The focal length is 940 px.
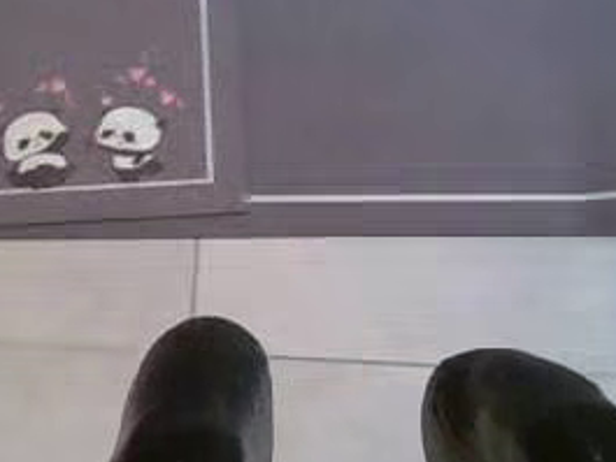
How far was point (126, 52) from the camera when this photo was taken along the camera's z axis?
664 mm

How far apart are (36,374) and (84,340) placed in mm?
42

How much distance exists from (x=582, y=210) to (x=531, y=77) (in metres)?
0.10

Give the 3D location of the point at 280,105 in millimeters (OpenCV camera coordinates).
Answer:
(-21, -84, 661)

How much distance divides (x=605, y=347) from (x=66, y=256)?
1.212 feet

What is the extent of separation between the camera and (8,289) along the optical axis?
643 millimetres

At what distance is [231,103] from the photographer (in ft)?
2.17

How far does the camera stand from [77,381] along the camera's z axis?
0.63m

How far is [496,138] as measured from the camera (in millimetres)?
664

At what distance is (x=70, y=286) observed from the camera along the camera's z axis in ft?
2.11

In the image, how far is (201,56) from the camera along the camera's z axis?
0.66m

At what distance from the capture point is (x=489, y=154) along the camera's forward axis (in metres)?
0.66

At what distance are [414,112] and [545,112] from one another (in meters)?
0.09

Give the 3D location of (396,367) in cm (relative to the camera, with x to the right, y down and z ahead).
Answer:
(5.8, 9.2, 63.1)

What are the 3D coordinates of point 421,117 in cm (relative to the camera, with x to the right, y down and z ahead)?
(7.5, -7.5, 66.3)

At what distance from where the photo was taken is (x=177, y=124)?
0.66 meters
